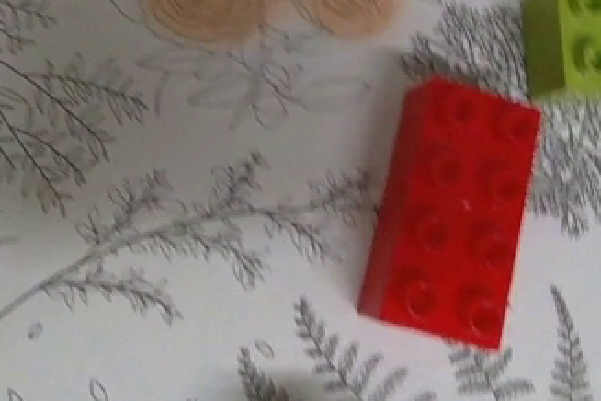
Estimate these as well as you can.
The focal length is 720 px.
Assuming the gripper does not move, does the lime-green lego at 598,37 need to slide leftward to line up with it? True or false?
True
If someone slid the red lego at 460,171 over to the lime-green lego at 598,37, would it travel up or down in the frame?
up
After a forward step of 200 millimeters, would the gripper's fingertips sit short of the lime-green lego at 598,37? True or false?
False
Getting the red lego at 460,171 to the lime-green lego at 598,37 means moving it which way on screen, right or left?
right
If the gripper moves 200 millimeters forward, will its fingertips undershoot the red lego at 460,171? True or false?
False
